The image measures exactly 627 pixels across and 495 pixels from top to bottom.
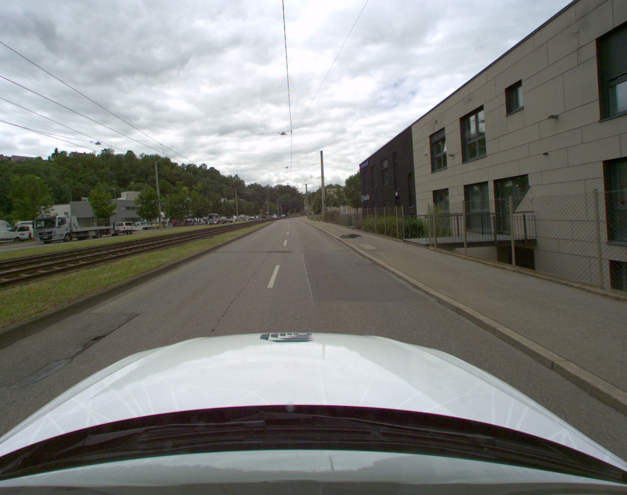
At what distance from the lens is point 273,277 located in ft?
25.4

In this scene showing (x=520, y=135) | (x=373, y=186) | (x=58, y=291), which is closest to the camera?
(x=58, y=291)

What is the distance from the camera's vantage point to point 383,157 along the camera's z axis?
29.9m

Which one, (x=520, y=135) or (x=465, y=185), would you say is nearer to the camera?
(x=520, y=135)

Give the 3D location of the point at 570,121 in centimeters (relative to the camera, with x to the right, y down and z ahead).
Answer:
(793, -393, 1038)

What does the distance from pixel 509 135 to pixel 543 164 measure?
83.8 inches

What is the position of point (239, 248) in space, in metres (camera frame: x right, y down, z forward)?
(-3.50, 0.03, 14.55)

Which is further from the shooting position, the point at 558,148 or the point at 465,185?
the point at 465,185

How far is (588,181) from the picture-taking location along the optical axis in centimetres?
1009

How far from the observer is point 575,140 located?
33.8 ft

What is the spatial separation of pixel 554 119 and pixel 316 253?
915 centimetres

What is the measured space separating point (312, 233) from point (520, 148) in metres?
15.3

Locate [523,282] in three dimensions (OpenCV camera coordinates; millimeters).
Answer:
(3860, 613, 6449)

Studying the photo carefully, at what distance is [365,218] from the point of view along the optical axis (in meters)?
22.1

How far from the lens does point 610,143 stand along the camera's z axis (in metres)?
9.29

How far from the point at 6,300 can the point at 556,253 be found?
595 inches

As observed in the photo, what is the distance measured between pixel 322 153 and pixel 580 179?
47.7 metres

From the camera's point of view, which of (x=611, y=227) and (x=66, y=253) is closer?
(x=611, y=227)

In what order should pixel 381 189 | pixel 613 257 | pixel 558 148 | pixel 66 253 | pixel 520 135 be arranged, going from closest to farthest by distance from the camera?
pixel 613 257 → pixel 558 148 → pixel 520 135 → pixel 66 253 → pixel 381 189

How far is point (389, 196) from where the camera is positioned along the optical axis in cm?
2941

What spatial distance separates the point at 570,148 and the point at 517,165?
2402 millimetres

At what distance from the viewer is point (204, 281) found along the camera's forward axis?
24.2 feet

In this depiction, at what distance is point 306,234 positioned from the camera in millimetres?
23953
